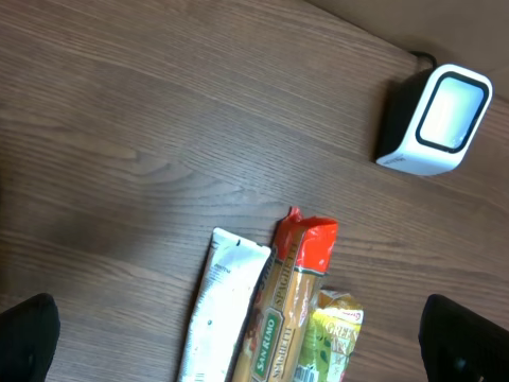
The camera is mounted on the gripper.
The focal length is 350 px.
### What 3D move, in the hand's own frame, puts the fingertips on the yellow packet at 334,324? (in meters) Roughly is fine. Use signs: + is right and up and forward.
(0.12, -0.25, 0.23)

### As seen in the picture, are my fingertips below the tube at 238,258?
yes

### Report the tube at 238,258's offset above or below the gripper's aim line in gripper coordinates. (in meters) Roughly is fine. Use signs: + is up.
-0.16

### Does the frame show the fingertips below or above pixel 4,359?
above

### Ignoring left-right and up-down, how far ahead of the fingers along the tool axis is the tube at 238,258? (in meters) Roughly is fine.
0.24

